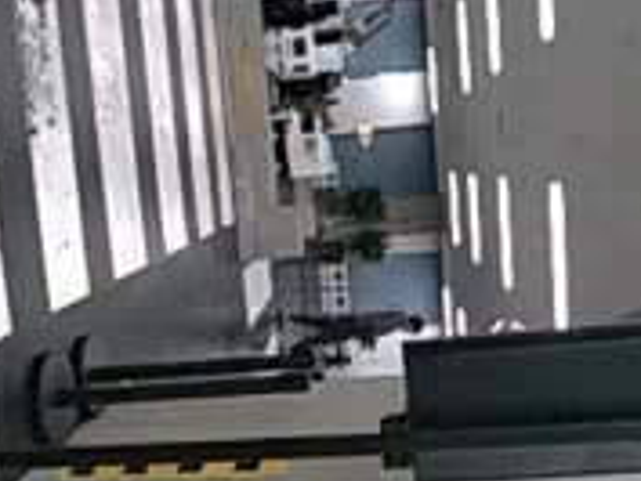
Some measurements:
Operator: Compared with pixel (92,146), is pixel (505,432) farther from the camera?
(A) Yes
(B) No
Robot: (B) No
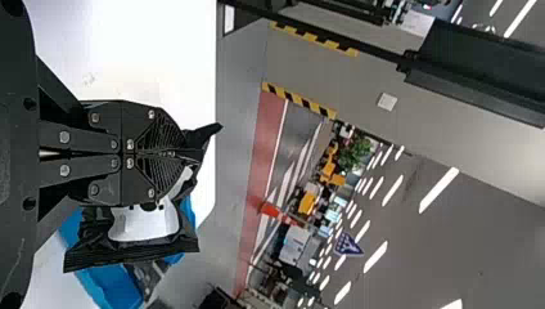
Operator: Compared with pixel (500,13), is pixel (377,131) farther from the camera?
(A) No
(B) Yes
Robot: (A) No
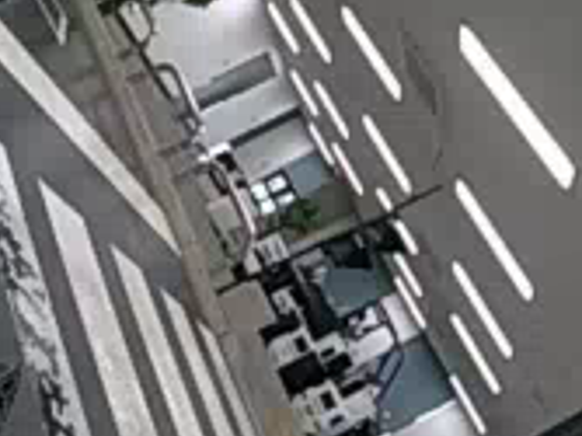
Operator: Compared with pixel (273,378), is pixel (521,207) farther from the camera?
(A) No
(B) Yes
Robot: (A) No
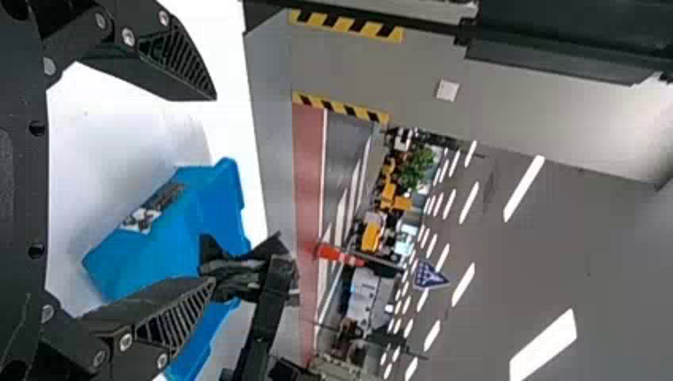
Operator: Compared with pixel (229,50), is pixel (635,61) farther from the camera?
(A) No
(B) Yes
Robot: (B) Yes
